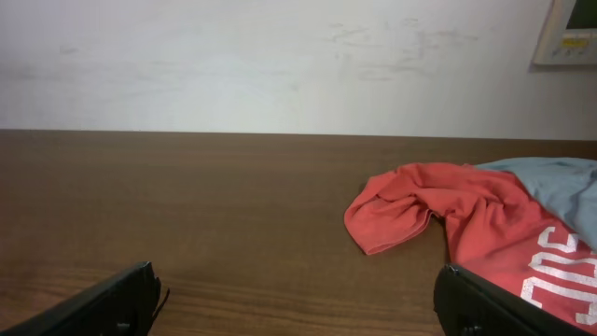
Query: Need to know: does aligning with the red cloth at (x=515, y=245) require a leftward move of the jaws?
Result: no
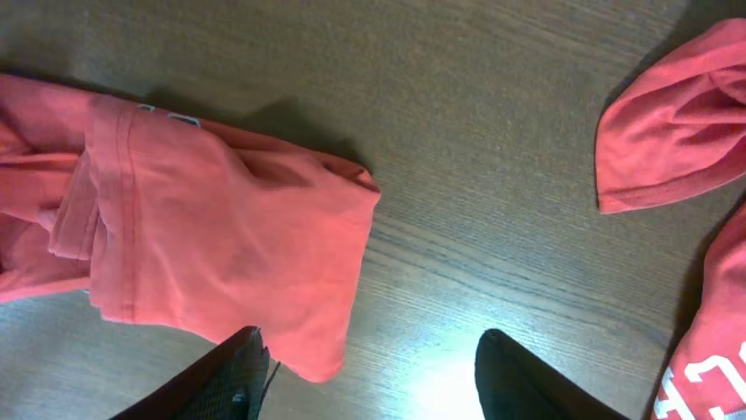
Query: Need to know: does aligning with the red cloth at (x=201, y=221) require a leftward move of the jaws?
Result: yes
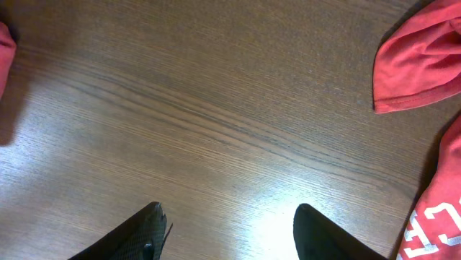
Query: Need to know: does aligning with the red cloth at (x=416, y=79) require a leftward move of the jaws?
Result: no
